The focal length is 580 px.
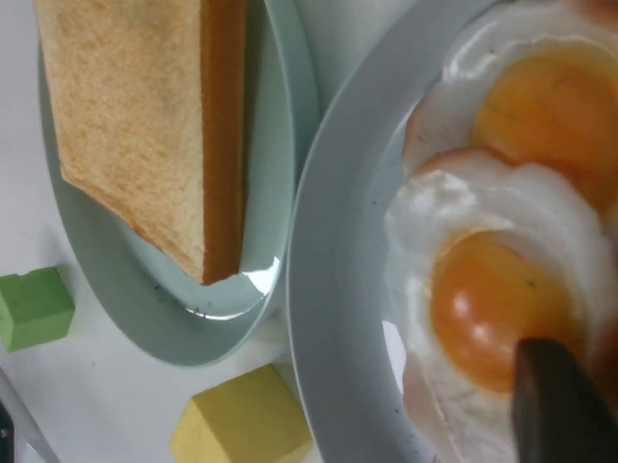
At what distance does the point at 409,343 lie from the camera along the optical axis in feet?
0.415

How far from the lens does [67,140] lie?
0.907ft

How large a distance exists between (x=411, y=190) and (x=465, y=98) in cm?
2.6

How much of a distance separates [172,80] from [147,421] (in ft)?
0.682

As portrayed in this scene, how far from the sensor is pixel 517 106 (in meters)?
0.113

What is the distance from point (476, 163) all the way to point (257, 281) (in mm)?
128

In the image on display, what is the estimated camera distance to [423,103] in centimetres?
14.6

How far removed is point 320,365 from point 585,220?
106 mm

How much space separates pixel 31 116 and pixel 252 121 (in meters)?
0.217

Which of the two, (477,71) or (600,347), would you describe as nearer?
(600,347)

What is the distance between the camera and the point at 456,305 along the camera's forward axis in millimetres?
107

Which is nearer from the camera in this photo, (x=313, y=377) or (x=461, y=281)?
(x=461, y=281)

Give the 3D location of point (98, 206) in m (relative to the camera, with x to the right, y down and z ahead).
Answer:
(-0.107, -0.012, 0.307)

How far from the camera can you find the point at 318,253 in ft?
0.578

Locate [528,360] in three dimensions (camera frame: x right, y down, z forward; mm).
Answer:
(37, 22, 96)

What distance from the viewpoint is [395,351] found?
17.7 centimetres

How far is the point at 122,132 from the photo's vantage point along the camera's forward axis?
9.30 inches

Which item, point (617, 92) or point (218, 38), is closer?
point (617, 92)

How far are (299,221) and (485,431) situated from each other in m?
0.082

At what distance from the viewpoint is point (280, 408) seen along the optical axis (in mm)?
221

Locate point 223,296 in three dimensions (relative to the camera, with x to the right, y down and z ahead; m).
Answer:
(-0.036, 0.027, 0.246)

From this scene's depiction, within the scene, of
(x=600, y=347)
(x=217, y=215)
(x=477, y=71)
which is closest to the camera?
(x=600, y=347)

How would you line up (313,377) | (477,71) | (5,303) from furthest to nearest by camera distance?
(5,303), (313,377), (477,71)
